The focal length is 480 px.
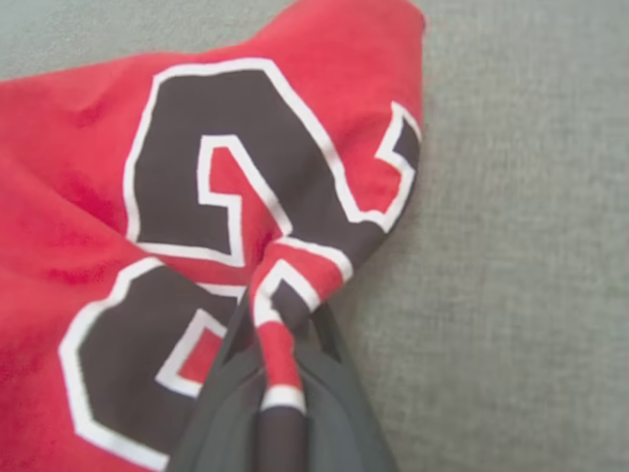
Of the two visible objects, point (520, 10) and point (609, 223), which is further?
point (520, 10)

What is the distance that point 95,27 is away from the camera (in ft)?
0.730

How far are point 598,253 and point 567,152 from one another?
0.087ft

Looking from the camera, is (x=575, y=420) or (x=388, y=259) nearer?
(x=575, y=420)

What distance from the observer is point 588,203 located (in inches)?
3.99

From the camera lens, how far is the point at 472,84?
0.129 metres

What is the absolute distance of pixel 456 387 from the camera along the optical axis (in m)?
0.089

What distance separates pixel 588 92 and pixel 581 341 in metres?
0.063

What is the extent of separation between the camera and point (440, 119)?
12.6cm

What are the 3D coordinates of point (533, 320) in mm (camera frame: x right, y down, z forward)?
(42, 16, 91)

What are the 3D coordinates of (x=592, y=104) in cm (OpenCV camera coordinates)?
(6.5, -3.1, 11.5)

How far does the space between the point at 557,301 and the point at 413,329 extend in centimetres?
2.8

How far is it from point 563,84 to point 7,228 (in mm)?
158

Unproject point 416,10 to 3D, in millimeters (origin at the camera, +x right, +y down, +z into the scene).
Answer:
(31, -67, 149)

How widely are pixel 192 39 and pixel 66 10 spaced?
0.109 meters

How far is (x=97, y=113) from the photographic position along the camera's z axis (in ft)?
0.496

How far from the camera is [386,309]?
0.332ft

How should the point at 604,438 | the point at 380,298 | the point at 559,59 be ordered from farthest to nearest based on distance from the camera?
the point at 559,59 → the point at 380,298 → the point at 604,438

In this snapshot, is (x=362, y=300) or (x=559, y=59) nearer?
(x=362, y=300)

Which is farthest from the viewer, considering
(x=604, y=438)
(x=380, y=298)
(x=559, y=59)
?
(x=559, y=59)

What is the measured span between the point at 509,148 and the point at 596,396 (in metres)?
0.059

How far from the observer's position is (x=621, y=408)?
0.260 ft

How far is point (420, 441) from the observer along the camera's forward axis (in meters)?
0.086
